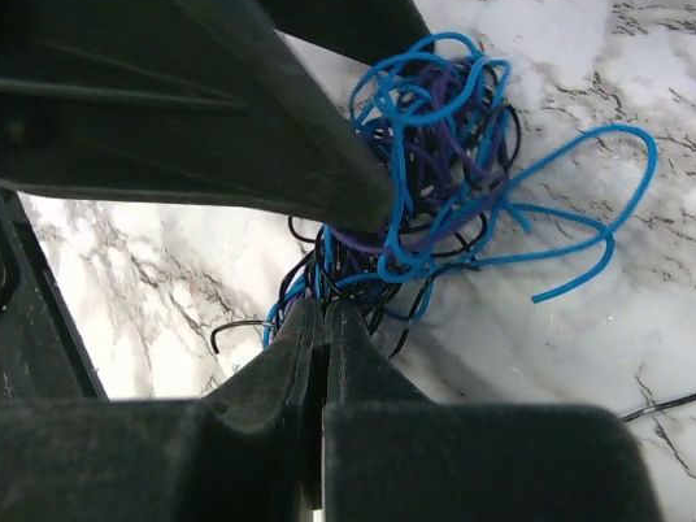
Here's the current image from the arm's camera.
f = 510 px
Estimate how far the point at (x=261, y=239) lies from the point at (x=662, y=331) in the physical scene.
149 mm
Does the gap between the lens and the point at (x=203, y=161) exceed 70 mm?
yes
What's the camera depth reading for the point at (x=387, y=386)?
83 mm
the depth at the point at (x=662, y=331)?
130 mm
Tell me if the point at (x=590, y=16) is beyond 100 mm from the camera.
yes
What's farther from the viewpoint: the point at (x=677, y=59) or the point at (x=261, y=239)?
the point at (x=261, y=239)
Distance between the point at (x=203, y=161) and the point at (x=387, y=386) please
58 mm
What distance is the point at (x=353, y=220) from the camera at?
108 mm
